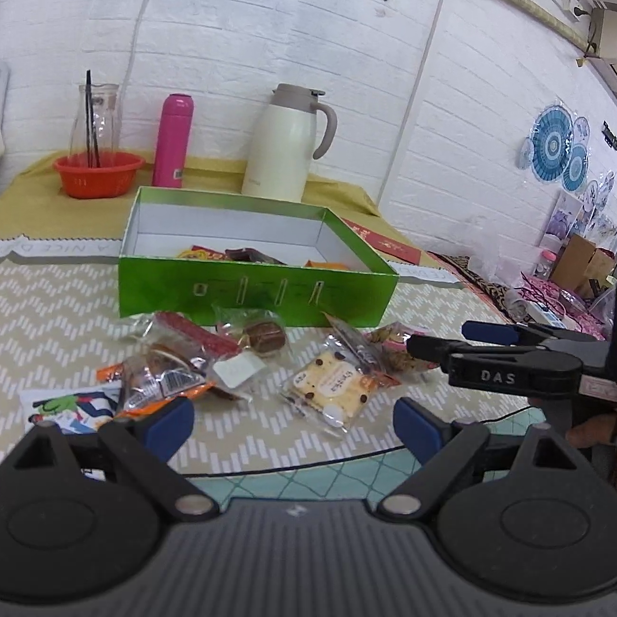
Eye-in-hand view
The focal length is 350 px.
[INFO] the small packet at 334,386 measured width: 5.9 cm.
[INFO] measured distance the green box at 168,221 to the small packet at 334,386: 32.5 cm.
